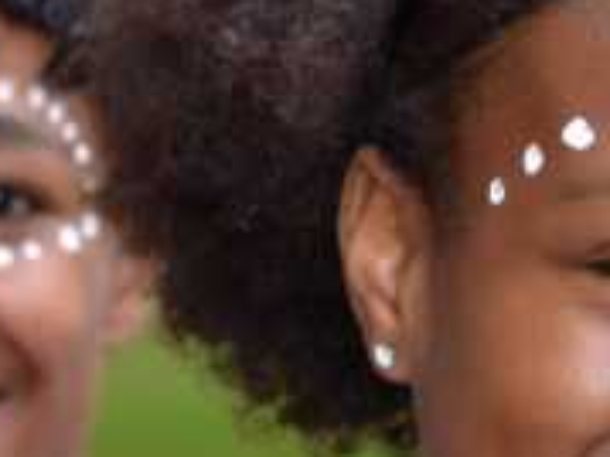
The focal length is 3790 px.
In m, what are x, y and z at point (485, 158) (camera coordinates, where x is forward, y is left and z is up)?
(2.99, -0.14, 0.05)

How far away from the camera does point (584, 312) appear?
2876mm

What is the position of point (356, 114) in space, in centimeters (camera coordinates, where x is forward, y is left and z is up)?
(316, -4, 9)

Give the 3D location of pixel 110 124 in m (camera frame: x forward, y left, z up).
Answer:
(3.45, 0.18, 0.09)

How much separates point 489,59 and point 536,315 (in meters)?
0.23

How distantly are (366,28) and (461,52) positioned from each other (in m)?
0.13

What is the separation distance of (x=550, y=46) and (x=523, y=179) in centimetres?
11

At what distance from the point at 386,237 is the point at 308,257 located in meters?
0.21

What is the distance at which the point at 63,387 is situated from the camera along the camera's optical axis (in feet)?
13.4

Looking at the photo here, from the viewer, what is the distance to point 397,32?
3.14m

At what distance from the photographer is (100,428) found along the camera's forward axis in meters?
13.4

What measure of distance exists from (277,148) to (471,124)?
26cm

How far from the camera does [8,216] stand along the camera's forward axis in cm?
404

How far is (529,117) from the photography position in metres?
2.96

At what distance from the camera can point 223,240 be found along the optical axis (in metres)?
3.37

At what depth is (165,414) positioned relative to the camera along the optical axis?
13.7 m

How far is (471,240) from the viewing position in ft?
9.78

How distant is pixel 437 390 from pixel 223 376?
547 millimetres
